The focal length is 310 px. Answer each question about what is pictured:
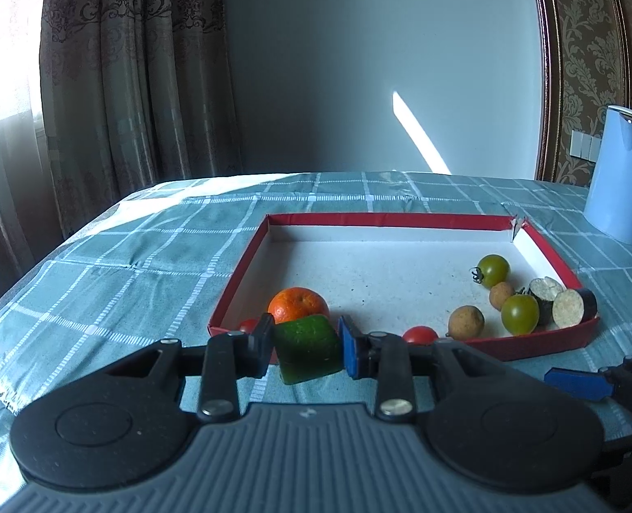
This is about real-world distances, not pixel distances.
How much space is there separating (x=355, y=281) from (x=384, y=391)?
0.217 m

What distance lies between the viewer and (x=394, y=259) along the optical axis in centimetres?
31.2

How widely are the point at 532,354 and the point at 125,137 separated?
3.172ft

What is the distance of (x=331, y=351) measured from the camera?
0.132 m

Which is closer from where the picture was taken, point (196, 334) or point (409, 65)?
point (196, 334)

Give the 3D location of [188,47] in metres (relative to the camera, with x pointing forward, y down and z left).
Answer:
(0.876, -0.789, 0.476)

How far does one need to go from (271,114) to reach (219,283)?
3.453 ft

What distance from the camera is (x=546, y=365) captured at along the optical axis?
175mm

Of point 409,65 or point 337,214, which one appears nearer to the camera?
point 337,214

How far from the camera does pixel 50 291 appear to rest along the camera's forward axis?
0.275 meters

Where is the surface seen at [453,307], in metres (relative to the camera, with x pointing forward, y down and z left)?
(0.247, 0.045, -0.121)

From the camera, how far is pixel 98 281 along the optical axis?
0.292 metres

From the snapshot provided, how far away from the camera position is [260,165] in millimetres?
1279

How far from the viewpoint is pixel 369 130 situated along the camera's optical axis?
1059 millimetres

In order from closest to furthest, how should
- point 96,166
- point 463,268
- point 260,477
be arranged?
point 260,477
point 463,268
point 96,166

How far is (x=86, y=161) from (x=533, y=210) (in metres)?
1.088

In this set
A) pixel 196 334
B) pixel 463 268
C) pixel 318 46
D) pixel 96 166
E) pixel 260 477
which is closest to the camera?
pixel 260 477

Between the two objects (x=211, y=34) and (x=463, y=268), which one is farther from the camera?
(x=211, y=34)

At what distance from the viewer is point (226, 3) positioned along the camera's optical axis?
3.039 ft

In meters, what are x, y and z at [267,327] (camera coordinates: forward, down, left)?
(0.121, 0.029, 0.019)

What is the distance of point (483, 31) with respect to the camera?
710 millimetres

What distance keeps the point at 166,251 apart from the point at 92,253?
13.2 cm

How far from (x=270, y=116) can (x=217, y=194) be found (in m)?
0.770
